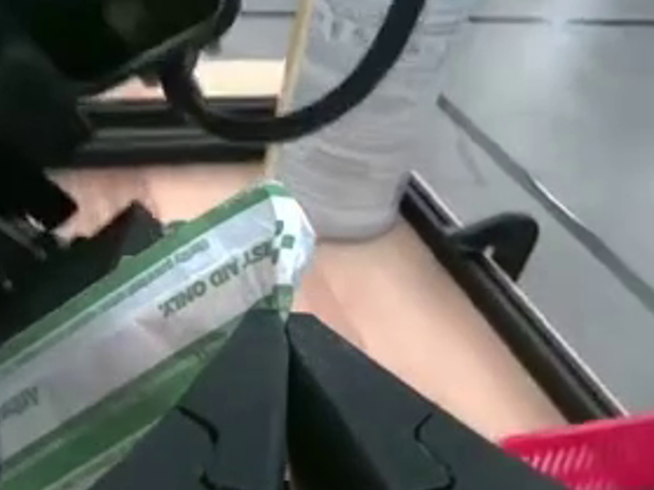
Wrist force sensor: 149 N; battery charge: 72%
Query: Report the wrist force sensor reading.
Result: The wrist force sensor reads 149 N.
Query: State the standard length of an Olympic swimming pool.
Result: An Olympic swimming pool is 50 metres long.
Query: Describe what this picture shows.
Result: A dark gripper is next to a green and white packet with printed text, with a pale wooden surface, a cloudy plastic-like item, a black-edged frame and part of a pink-red slotted object around it.
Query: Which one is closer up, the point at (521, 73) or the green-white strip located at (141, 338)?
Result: The green-white strip located at (141, 338), I think.
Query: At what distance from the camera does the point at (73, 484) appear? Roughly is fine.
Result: The camera is 10cm from the point at (73, 484).
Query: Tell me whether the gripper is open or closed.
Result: Closed, or nearly so
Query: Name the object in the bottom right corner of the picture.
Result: A pink-red plastic basket or tray with slots
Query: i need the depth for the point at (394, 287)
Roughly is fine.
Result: Estimated at 54cm.
